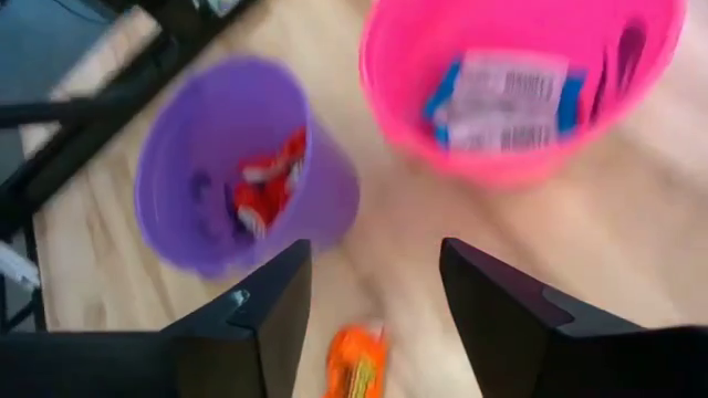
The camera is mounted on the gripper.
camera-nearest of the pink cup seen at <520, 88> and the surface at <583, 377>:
The surface at <583, 377>
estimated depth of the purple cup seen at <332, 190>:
9.6 inches
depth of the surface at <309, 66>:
14.5 inches
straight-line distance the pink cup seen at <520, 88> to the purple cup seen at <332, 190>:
5.9 inches
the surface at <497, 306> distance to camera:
3.0 inches
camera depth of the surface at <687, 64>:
9.4 inches
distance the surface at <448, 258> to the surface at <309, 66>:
12.4 inches
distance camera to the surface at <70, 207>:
18.7 inches
